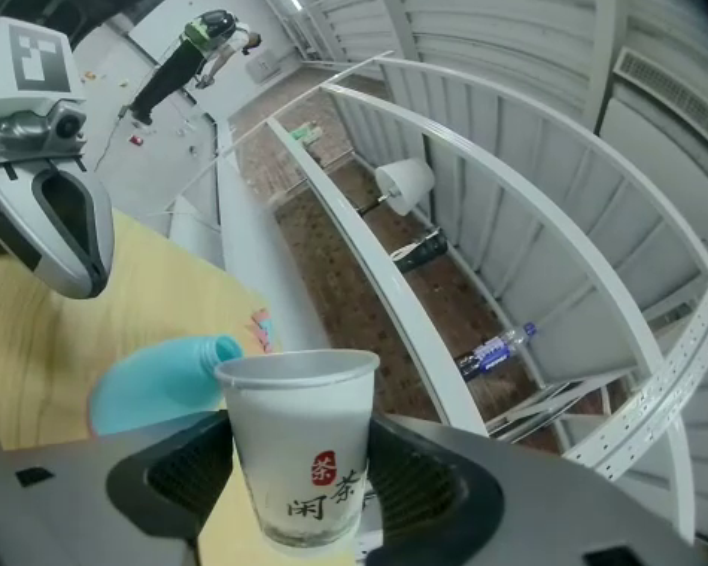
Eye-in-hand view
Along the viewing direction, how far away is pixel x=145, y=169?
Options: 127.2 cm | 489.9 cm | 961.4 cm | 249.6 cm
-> 127.2 cm
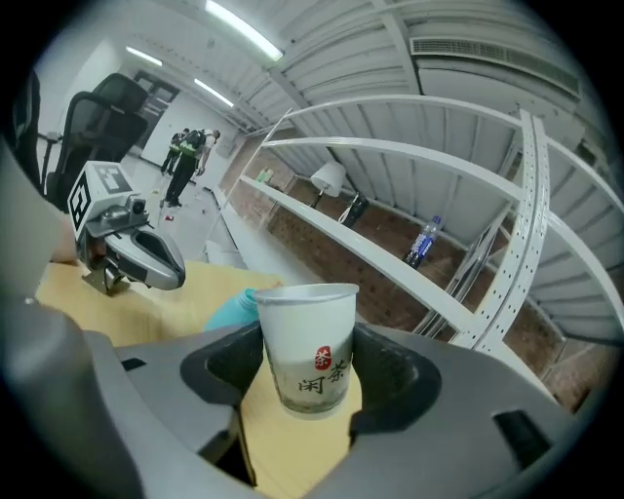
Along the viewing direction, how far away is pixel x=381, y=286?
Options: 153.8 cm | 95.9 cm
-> 95.9 cm
